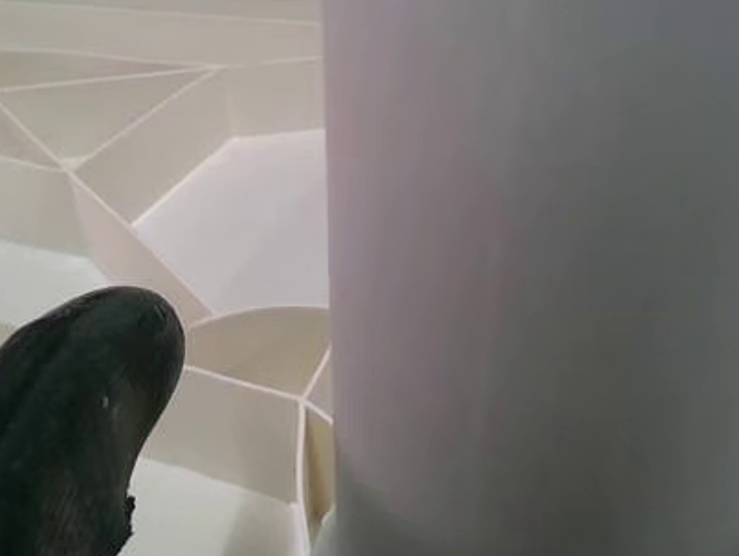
(1) need distance point (x=37, y=415) to point (x=411, y=142)
A. 0.028 m
B. 0.040 m
C. 0.020 m
D. 0.058 m
Solution: B
(2) What depth does the camera see point (x=123, y=538) at?
A. 0.117 m
B. 0.077 m
Solution: B
(3) distance from camera to point (x=101, y=338)?
A. 0.077 m
B. 0.047 m
Solution: A
(4) does point (x=138, y=311) exceed 0.07 m in distance from the camera
A. Yes
B. No
Solution: A
